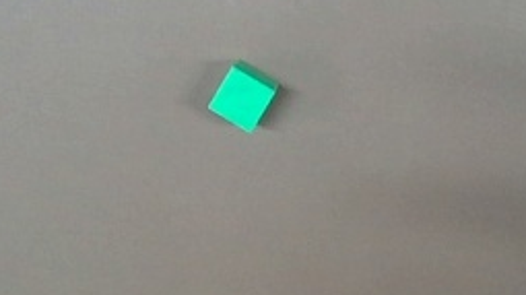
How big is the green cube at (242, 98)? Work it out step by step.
True span ≈ 3.9 cm
Edges: (230, 120), (258, 72)
Apparent span = √((258 - 230)² + (120 - 72)²) = 56 px
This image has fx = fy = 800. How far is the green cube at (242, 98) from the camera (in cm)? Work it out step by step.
Distance = focal length · true span / apparent span = 800 · 3.9 / 56 = 55.7 cm
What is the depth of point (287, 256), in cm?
61.3
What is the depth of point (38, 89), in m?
0.589
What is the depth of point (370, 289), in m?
0.617
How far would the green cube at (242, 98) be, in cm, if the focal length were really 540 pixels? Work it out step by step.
Distance = focal length · true span / apparent span = 540 · 3.9 / 56 = 37.6 cm
